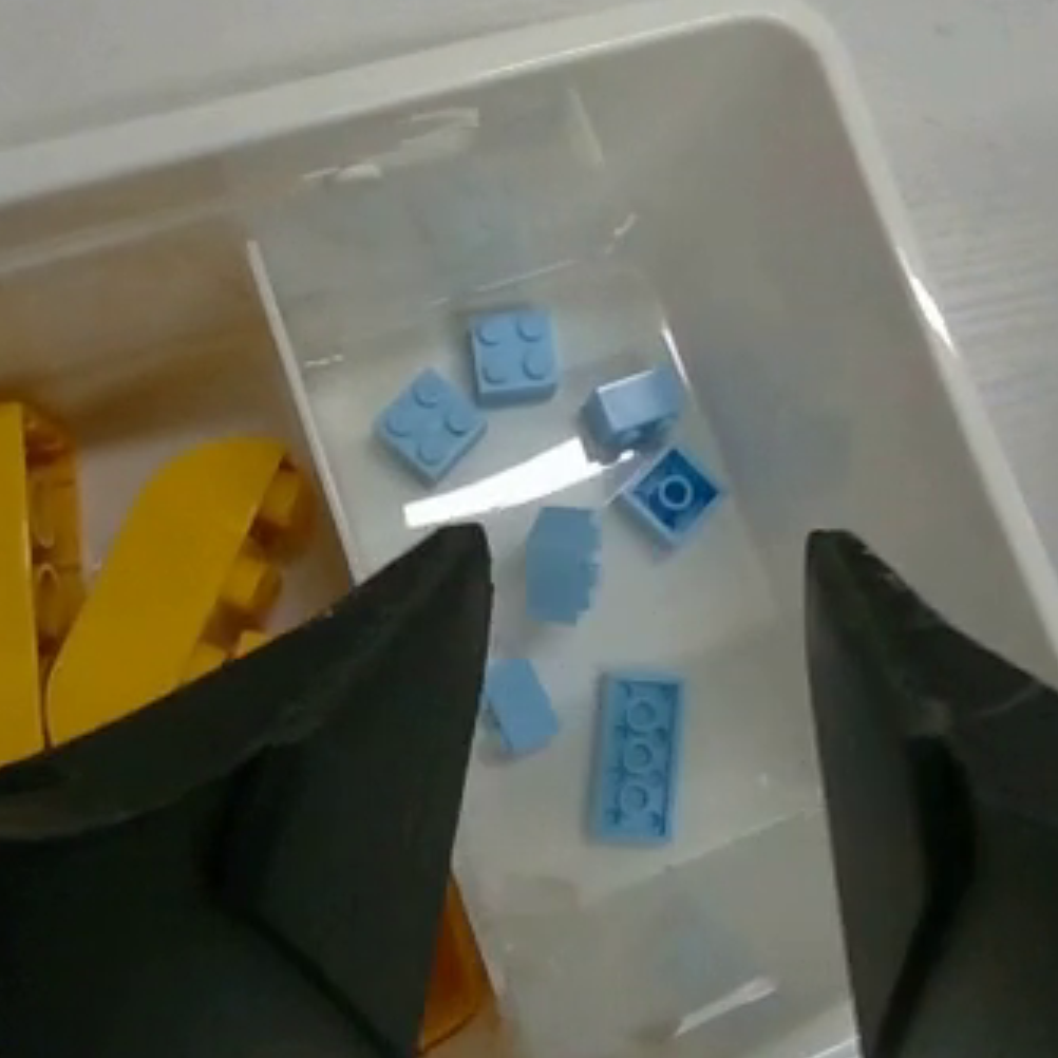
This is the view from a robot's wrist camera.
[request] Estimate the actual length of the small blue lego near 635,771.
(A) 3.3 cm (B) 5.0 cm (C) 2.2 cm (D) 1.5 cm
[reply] (A)
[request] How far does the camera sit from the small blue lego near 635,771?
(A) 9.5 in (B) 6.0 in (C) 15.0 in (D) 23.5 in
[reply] (A)
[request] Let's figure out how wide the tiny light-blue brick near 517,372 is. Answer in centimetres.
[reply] 1.6 cm
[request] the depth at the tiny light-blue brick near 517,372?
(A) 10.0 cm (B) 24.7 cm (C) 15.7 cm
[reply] (B)
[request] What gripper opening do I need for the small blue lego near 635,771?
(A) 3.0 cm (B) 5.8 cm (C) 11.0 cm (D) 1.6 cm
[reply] (D)
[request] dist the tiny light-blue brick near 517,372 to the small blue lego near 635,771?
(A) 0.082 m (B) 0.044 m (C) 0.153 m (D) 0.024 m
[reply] (A)
